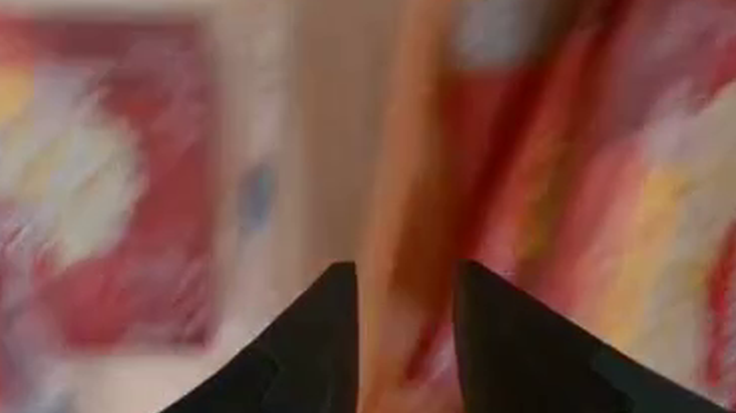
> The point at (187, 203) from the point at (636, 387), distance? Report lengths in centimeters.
16 cm.
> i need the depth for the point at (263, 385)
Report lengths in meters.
0.06 m.
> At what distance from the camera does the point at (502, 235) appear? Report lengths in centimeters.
20 cm.
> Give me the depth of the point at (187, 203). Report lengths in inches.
8 in.
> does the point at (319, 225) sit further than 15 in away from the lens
No.
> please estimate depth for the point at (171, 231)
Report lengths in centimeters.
20 cm.
